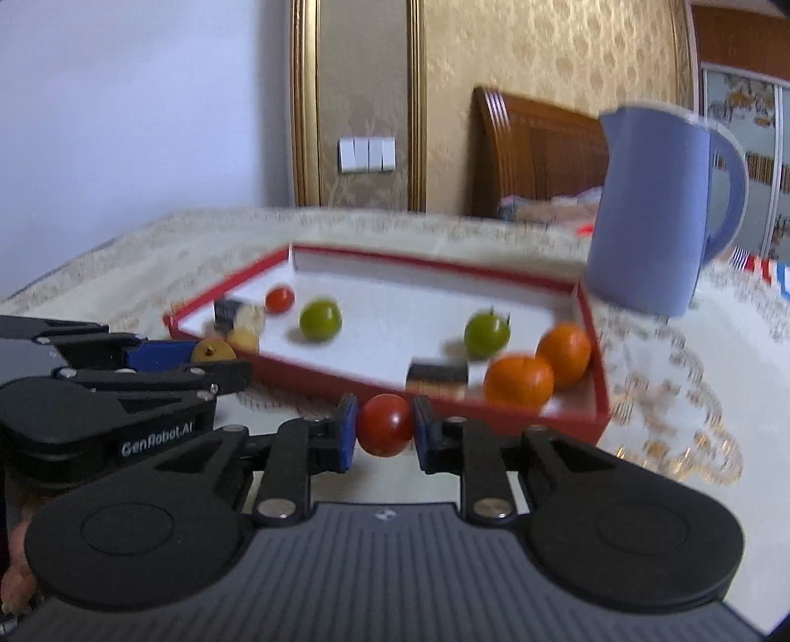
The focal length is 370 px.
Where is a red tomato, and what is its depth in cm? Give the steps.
Pixel: (384, 425)
Endpoints: (385, 393), (385, 457)
Size in the image = 457 − 393 = 64 px
Physical size ≈ 2.4 cm
Depth = focal length × physical size ÷ size in the image = 370 × 2.4 ÷ 64 = 13.9 cm
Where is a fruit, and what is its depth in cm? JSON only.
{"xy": [214, 352], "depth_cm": 18.5}
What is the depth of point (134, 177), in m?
0.784
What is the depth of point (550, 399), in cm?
22.4
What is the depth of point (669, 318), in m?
0.323
